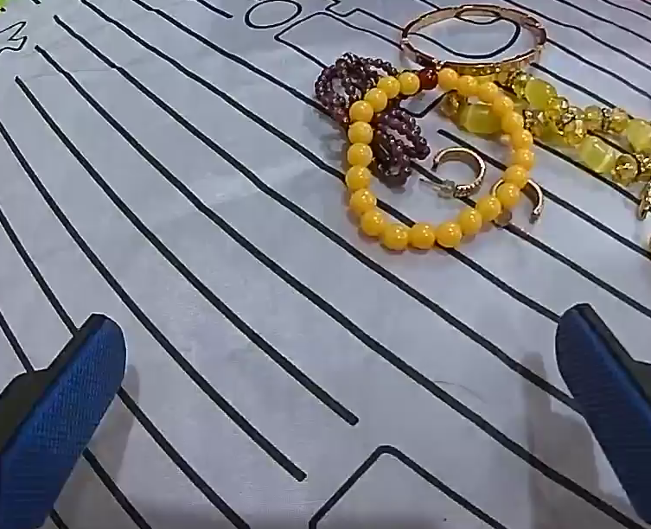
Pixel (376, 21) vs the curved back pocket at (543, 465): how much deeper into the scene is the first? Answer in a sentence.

I can't tell, because I don't see any curved back pocket.

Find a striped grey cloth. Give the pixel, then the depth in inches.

(163, 289), 5.8 inches

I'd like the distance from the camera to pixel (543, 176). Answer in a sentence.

In camera coordinates, pixel (543, 176) has a depth of 6.3 inches.

